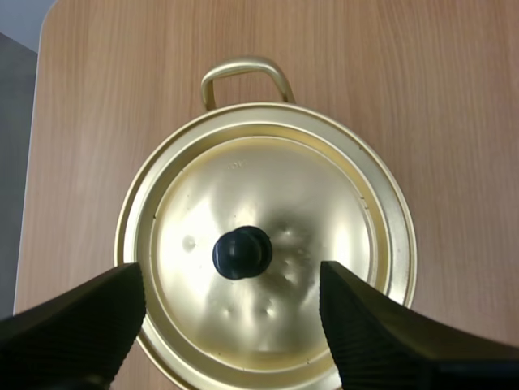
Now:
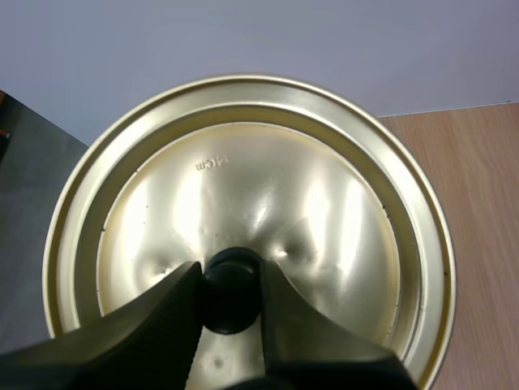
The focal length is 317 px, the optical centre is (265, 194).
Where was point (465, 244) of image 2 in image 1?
[495, 132]
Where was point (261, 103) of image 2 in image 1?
moved
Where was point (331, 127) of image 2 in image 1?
moved
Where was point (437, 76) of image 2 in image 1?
out of view
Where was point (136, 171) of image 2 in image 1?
moved
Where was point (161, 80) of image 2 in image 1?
out of view
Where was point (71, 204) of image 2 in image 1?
moved
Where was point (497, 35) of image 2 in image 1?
out of view
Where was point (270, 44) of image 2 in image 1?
out of view
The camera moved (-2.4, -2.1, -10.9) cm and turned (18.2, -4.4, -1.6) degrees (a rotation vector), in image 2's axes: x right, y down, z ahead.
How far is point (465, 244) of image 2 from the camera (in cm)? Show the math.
Same point in image 1: (495, 132)
Lens distortion: small
With the camera's turn undone = (495, 132) rotated by (-18.2, 4.4, 1.6) degrees = (533, 240)
Parallax in x = 533 - 465 = 68 px
Pixels from centre = 533 - 265 = 268 px
Depth = (focal length * move right - pixels from centre * move ahead) / parallax = (317 * (-2.4) - 268 * (-10.9)) / 68 = (-760.8 - (-2921.2)) / 68 = 2160.4 / 68 = 31.8 cm
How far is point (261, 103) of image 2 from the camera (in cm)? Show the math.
Same point in image 1: it moved, so can't triangulate
Estimated depth ~ 14.6 cm
